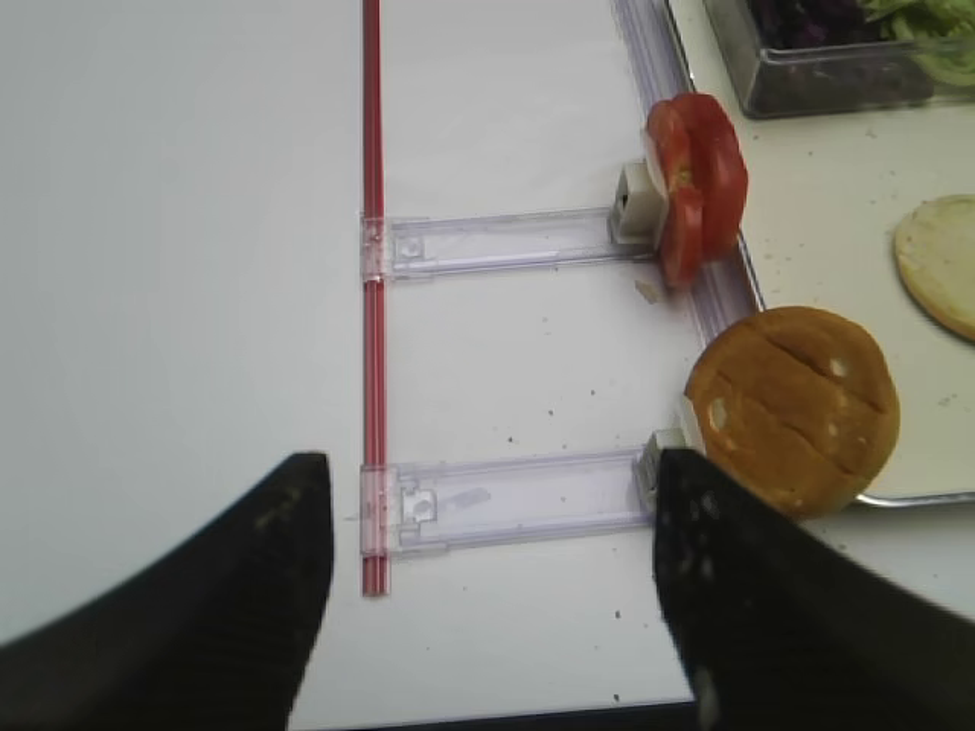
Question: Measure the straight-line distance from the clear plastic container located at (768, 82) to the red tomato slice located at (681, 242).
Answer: 142 mm

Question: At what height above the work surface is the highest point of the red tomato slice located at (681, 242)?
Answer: 59 mm

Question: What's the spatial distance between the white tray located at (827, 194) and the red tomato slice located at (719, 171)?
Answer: 109 mm

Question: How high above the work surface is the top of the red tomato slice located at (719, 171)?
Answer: 71 mm

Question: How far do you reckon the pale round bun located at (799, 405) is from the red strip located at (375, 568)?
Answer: 183 mm

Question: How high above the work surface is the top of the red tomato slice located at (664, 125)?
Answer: 62 mm

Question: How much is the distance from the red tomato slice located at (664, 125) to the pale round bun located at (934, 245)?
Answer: 149 mm

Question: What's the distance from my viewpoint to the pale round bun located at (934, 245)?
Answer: 374 mm

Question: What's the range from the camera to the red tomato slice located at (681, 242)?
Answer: 330 mm

